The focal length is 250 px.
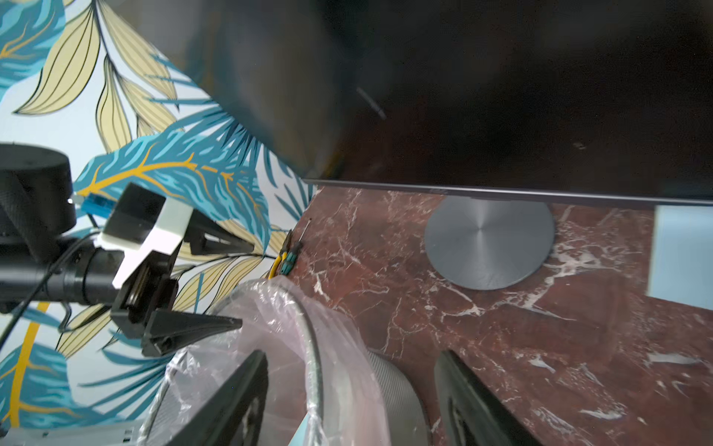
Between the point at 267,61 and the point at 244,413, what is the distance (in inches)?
10.99

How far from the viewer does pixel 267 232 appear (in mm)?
800

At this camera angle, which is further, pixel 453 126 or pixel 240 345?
pixel 240 345

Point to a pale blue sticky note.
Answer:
(679, 251)

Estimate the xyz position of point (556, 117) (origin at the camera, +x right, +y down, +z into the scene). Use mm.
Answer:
(141, -65, 170)

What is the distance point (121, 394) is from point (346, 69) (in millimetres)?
848

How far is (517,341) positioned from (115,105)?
0.838m

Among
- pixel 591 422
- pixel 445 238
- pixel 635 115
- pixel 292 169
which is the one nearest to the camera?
pixel 635 115

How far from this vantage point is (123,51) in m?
0.527

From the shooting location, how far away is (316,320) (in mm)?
218

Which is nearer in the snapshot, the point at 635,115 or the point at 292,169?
the point at 635,115

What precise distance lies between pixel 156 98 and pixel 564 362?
0.863m

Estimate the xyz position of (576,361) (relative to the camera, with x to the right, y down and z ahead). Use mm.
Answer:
(268, 158, 296)

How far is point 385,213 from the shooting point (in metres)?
0.600

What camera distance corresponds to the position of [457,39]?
158 millimetres

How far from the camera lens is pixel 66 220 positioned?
0.214 metres

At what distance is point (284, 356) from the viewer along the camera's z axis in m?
0.346

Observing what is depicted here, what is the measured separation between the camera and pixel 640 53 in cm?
12.5
